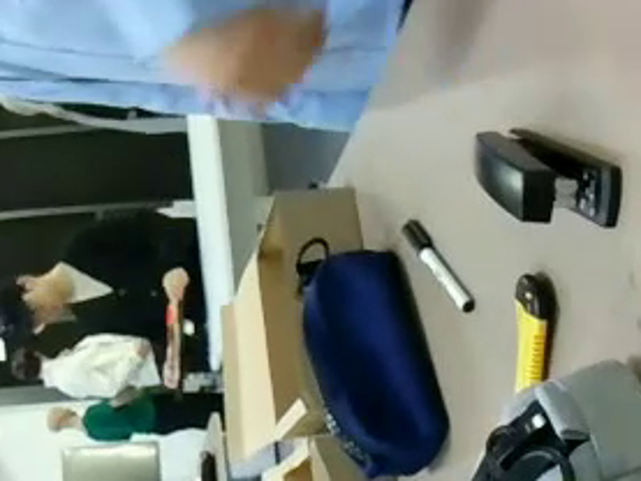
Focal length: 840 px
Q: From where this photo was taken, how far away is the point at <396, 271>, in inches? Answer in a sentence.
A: From where the picture was taken, the point at <396, 271> is about 30.4 inches away.
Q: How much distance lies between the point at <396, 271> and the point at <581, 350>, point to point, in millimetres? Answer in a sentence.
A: In the real scene, the point at <396, 271> and the point at <581, 350> are separated by 316 millimetres, point to point.
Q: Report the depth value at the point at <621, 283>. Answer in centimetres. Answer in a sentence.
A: The distance between the lens and the point at <621, 283> is 42.5 centimetres.
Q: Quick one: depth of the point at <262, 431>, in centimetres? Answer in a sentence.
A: The estimated depth of the point at <262, 431> from the camera is 102.2 centimetres.
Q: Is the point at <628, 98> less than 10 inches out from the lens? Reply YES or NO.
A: NO
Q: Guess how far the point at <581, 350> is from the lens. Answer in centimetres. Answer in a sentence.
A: Relative to the camera, the point at <581, 350> sits at a depth of 46.7 centimetres.
